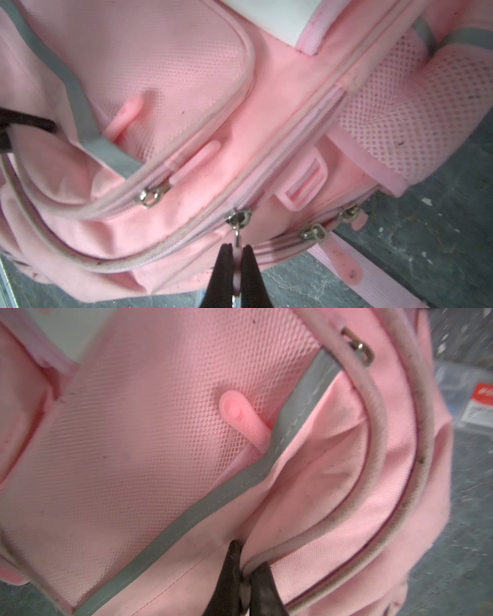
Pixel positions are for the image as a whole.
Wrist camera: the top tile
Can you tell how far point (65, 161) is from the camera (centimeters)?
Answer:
8.7 centimeters
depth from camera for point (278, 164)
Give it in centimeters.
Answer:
7.9 centimeters
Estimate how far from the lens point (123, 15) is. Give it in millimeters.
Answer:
114 millimeters
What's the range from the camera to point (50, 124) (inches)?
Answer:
4.0 inches
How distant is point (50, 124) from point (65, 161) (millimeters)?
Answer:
35 millimeters
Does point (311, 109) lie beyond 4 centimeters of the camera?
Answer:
yep
